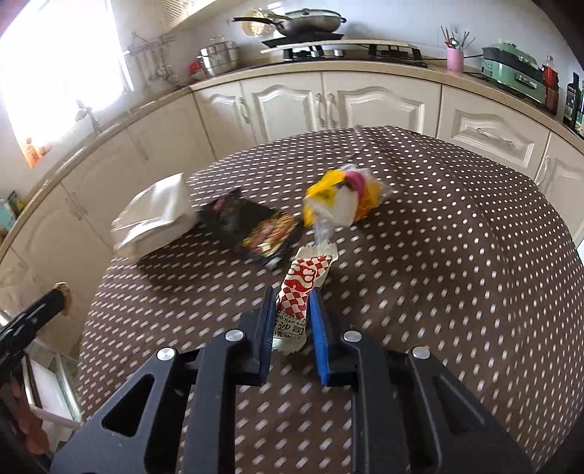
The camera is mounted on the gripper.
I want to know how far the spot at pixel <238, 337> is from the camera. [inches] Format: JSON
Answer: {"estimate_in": 3.0}
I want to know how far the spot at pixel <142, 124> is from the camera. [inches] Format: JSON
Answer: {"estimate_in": 33.3}
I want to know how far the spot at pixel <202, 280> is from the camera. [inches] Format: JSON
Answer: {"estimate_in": 6.6}
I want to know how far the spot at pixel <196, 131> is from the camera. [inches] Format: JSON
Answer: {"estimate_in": 44.8}
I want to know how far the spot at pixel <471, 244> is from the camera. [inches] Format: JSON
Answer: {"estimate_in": 5.5}
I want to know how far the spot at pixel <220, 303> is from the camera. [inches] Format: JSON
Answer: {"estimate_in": 6.0}
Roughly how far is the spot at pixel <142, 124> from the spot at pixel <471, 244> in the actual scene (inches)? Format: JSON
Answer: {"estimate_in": 50.1}
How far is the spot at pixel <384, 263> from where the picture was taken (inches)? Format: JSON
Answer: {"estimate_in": 5.9}
